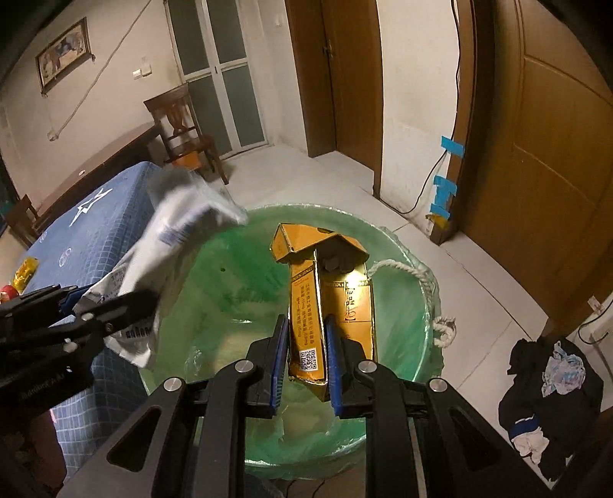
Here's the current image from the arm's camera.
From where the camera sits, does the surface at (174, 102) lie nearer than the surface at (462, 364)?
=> no
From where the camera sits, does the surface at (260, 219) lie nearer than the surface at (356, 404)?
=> no
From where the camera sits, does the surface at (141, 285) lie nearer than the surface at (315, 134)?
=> yes
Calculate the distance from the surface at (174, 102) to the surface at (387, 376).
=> 2.285m
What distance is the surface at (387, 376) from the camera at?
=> 0.073m
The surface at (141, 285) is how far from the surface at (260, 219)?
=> 0.147m
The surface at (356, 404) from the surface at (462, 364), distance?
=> 0.966m
